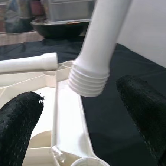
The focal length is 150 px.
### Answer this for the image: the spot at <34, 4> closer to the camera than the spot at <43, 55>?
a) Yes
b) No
b

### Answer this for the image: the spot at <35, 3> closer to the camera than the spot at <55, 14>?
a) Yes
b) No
b

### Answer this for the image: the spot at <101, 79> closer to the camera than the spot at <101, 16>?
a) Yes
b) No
b

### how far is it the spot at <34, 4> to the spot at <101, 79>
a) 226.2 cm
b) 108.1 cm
b

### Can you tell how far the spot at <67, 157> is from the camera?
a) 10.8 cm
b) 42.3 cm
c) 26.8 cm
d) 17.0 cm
d

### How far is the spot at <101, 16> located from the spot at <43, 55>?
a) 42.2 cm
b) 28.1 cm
b

